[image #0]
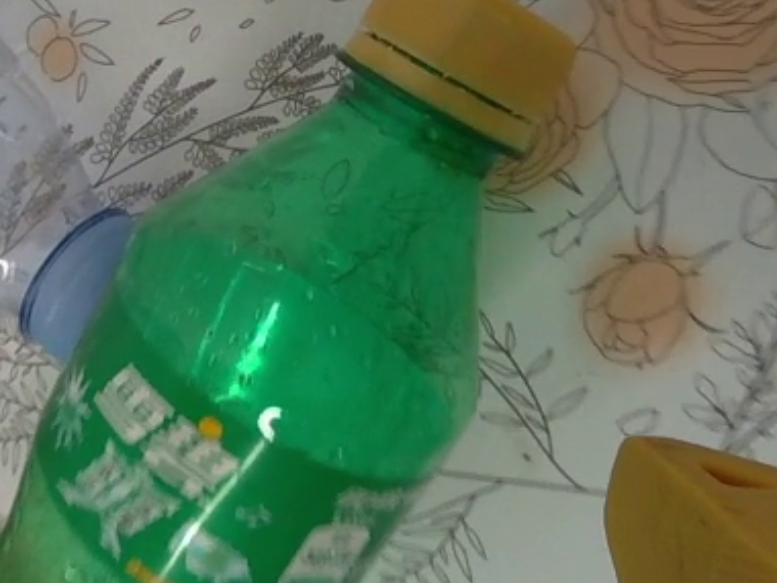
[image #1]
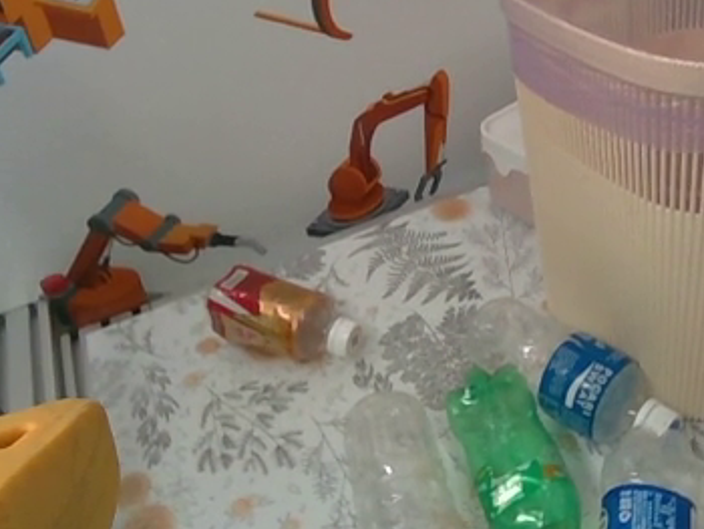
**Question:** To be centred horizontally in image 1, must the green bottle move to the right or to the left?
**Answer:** Left

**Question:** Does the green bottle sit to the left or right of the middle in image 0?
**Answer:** Left

